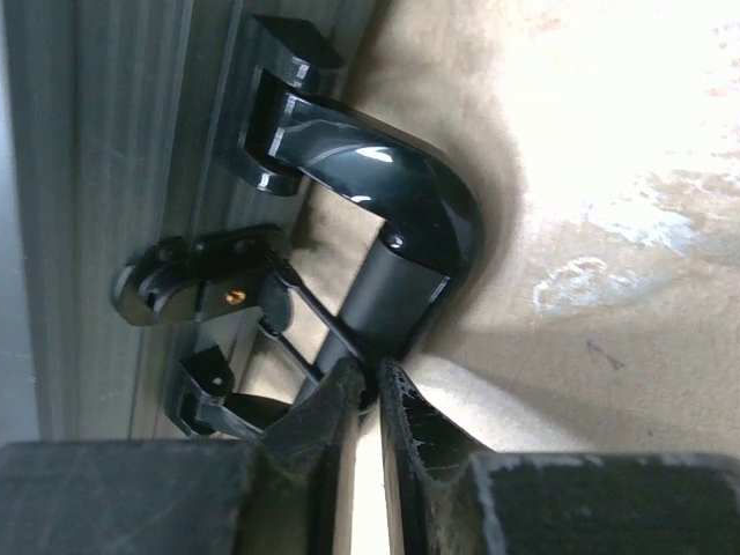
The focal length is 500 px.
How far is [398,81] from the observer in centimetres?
13.9

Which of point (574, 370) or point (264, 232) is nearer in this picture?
point (574, 370)

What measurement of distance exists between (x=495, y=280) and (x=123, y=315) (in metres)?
0.102

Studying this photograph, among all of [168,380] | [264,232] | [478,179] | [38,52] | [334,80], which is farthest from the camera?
[168,380]

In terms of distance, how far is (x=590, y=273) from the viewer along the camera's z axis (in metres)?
0.117

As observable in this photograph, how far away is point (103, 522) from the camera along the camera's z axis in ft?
0.098

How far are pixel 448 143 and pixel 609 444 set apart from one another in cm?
8.8

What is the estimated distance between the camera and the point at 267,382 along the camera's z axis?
0.750 ft

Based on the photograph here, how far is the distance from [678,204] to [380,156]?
0.205 feet

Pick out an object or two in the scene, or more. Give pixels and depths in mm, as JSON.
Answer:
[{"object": "small latch", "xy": [189, 283], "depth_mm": 137}, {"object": "carry handle", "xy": [385, 197], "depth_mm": 116}]

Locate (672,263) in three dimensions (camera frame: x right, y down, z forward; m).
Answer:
(0.064, -0.003, 0.104)

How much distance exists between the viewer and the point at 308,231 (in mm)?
180

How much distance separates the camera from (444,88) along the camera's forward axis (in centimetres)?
13.0

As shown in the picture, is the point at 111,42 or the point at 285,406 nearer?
the point at 111,42

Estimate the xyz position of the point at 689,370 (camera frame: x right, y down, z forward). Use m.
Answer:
(0.070, 0.020, 0.107)

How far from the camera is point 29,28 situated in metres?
0.080

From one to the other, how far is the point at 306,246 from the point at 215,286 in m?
0.047

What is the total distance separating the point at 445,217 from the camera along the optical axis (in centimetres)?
11.7
